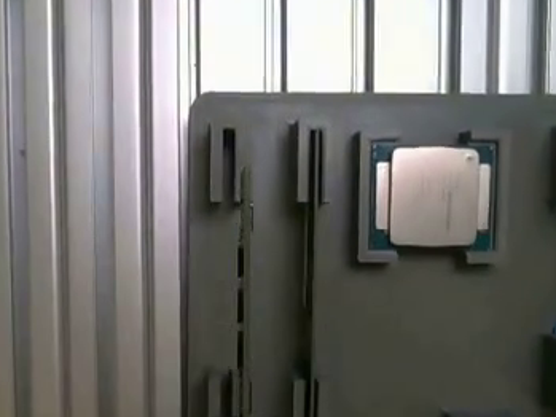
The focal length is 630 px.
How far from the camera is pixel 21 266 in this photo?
0.28 m

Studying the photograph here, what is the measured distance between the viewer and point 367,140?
0.28 m

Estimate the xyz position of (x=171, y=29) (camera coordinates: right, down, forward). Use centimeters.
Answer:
(-4.9, -8.2, 29.1)

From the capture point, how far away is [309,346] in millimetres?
277

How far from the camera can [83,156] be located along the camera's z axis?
28.4 cm

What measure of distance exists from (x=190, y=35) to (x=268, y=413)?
0.18 metres

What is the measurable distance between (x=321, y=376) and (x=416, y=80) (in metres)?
0.14

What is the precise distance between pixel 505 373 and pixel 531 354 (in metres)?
0.01

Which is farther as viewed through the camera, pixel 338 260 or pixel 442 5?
pixel 442 5

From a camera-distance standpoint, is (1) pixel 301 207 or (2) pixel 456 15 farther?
(2) pixel 456 15

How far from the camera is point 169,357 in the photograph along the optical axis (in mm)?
284

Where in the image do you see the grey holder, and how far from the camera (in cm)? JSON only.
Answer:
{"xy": [397, 349], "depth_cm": 28.9}

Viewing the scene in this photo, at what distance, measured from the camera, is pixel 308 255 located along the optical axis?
0.914ft

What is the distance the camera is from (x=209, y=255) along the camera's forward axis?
282 mm

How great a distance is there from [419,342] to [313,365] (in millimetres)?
52

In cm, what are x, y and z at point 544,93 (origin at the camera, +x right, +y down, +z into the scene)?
(12.0, -5.2, 30.9)

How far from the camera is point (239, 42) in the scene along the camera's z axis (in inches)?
11.57
